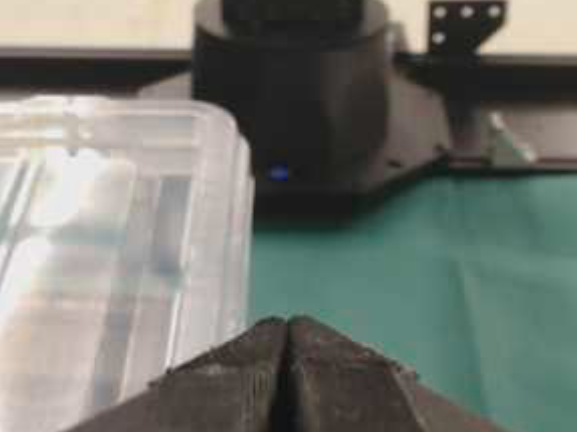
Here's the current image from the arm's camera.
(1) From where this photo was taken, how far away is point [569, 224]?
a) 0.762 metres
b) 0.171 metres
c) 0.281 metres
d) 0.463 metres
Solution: a)
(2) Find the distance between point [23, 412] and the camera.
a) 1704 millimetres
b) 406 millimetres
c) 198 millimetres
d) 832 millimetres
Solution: b)
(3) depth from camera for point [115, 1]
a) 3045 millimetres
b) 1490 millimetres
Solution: a)
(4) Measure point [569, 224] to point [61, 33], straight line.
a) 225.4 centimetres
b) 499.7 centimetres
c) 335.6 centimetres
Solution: a)
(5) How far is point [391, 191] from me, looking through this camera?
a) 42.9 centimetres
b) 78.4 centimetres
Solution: b)
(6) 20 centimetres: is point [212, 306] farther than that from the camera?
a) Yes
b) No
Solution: a)
